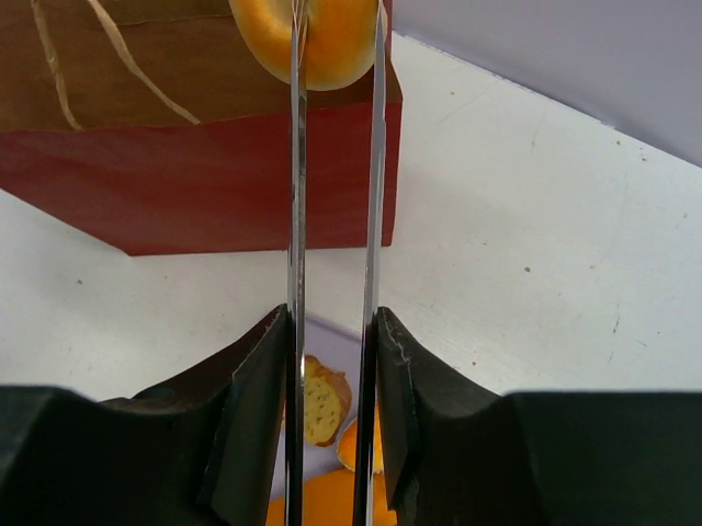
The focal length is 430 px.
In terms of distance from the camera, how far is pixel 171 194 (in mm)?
352

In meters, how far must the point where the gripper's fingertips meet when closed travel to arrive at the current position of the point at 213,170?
0.210

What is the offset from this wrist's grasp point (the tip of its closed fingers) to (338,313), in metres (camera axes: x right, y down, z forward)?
(-0.008, 0.034, 0.341)

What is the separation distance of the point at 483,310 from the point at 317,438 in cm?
22.7

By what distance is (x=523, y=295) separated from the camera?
486 millimetres

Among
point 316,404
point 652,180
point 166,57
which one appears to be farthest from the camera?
point 652,180

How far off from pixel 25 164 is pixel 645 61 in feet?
1.875

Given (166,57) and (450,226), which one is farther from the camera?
(450,226)

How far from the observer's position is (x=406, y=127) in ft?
1.788

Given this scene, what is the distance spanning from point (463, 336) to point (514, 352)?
0.058 meters

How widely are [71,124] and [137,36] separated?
0.129 m

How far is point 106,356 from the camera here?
490 millimetres

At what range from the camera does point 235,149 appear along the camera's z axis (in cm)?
28.9

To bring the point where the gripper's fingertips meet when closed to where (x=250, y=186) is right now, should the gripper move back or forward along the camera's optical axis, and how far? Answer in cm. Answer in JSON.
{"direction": "forward", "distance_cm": 19.3}

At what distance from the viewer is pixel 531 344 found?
18.59 inches

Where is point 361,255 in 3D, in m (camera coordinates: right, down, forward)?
(0.012, -0.016, 0.506)

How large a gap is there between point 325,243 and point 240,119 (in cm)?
24.4

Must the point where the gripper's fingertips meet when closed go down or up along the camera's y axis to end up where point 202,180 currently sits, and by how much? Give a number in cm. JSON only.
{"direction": "up", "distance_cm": 8.5}

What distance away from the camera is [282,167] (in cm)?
31.6

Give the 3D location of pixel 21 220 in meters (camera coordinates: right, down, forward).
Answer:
(-0.419, -0.062, 0.539)

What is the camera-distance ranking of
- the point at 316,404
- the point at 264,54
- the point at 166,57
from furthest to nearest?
the point at 316,404 > the point at 166,57 > the point at 264,54

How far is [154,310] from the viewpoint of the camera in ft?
1.644

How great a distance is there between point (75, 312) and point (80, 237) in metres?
0.095

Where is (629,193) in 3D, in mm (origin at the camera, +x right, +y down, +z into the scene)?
(333, -91, 510)

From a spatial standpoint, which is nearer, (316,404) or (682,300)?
(316,404)

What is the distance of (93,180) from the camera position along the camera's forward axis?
1.064ft

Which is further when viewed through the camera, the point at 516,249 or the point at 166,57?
the point at 516,249
